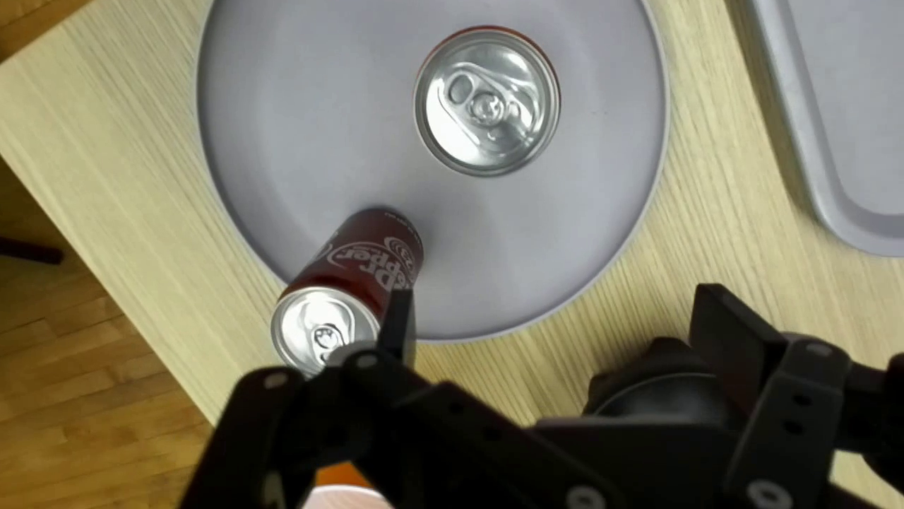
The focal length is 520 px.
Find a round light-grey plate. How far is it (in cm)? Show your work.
Position in the image: (308, 62)
Edge pixels: (210, 170), (659, 170)
Size in the image = 659 - 210 = 449 px
Real size ≈ 26.5 cm
Distance from the camera = focal length · real size / size in the image = 520 · 26.5 / 449 = 30.7 cm
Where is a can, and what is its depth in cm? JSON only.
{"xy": [365, 264], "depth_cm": 25.7}
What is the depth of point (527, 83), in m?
0.188
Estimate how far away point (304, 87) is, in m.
0.300
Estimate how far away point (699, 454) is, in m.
0.090
